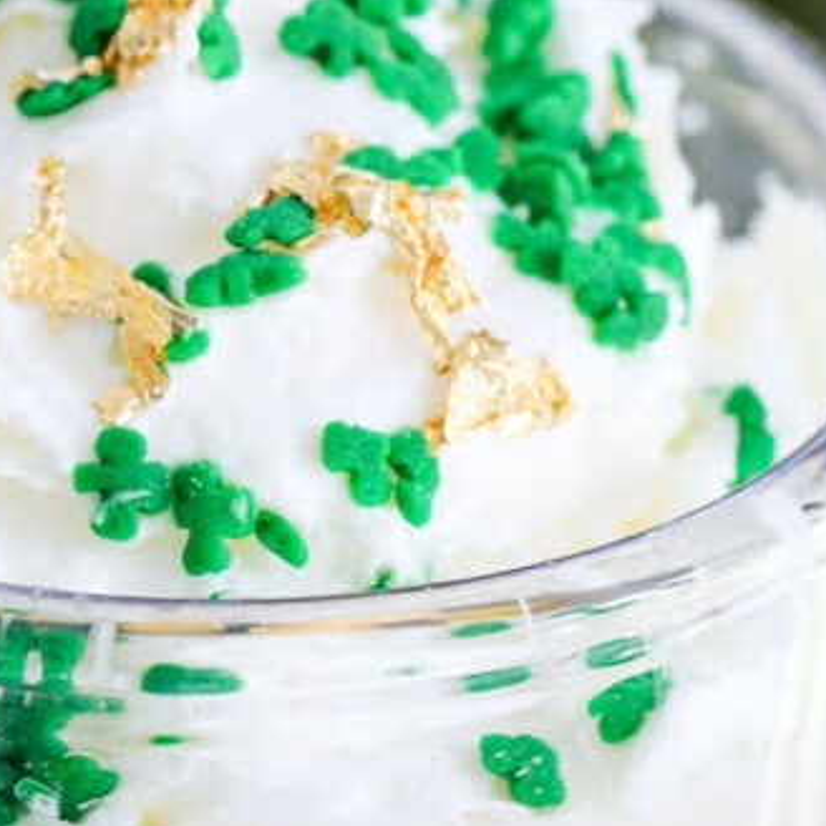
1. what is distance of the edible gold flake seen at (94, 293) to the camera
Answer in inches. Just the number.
10
